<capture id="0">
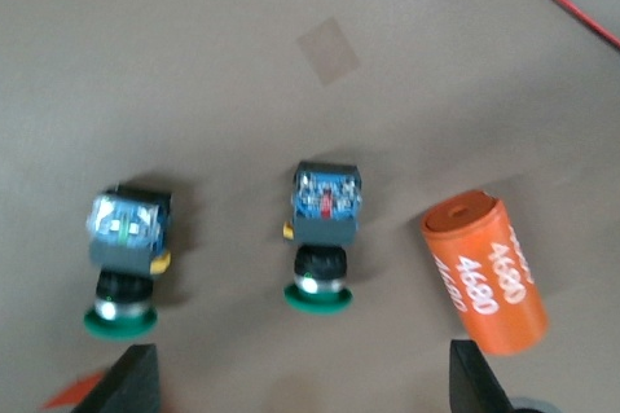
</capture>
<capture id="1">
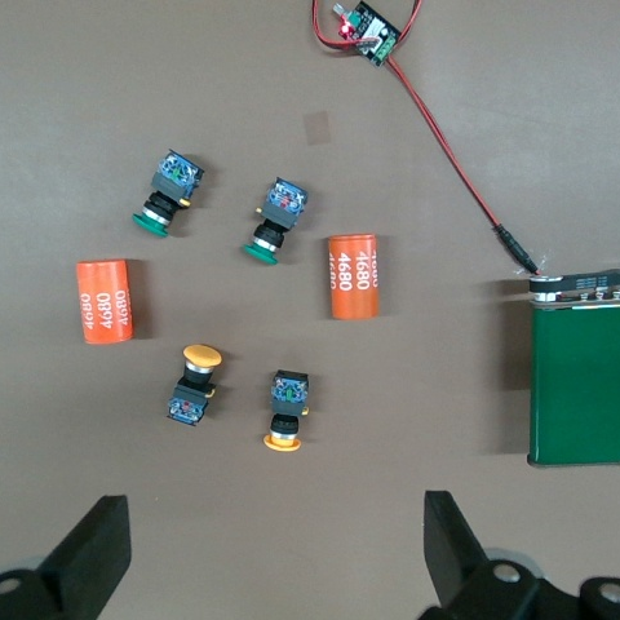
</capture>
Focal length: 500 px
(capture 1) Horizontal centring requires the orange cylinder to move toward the right.
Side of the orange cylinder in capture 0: right.
